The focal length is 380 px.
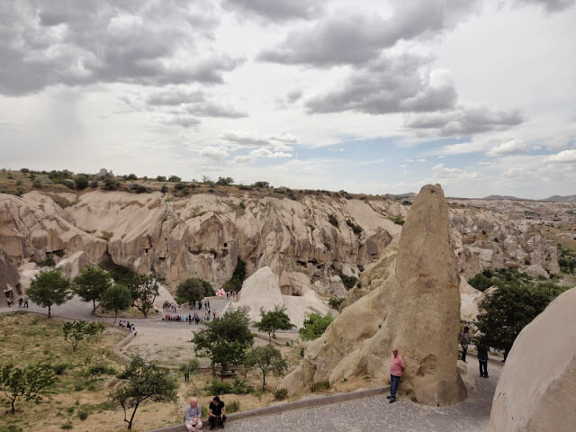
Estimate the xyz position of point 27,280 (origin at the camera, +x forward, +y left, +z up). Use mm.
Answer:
(35812, 24723, -6106)

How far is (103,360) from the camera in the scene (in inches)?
858

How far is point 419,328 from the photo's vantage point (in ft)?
31.3

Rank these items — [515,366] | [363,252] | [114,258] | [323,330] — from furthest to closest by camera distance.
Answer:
[363,252]
[114,258]
[323,330]
[515,366]

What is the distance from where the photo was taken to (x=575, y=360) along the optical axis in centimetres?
409

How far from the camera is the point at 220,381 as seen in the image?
2016 cm

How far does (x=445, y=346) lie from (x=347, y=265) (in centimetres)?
5832

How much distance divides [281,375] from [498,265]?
6658cm

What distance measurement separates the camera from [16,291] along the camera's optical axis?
109 feet

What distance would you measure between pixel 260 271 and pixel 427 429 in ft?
110

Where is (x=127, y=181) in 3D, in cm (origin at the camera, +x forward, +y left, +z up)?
(7194, 3062, 660)

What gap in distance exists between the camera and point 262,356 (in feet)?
60.5

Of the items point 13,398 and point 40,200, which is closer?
point 13,398

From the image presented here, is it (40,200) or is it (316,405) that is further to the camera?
(40,200)

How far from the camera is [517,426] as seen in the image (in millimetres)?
4363

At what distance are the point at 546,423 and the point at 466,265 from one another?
7112 cm

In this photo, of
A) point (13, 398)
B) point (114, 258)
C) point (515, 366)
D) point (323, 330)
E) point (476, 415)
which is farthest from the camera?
point (114, 258)

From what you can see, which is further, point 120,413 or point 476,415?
point 120,413

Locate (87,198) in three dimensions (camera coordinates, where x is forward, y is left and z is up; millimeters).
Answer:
(60500, 32100, 2813)

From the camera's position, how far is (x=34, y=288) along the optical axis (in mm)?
28375

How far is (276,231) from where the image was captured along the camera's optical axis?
2327 inches

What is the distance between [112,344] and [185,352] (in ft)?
16.7

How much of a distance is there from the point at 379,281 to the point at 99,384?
558 inches
